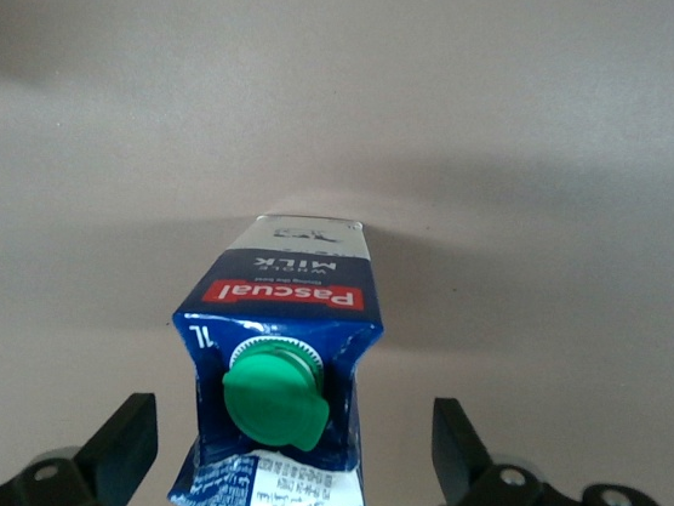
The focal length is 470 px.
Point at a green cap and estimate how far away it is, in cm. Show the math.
Location: (274, 382)
Edges: (275, 340), (275, 445)
Size in pixels = 445 - 340 = 105 px
Actual size ~ 3.4 cm
Depth = focal length * actual size / size in pixels = 470 * 3.4 / 105 = 15.2 cm
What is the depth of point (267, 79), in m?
0.318
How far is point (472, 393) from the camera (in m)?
0.370
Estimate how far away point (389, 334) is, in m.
0.359
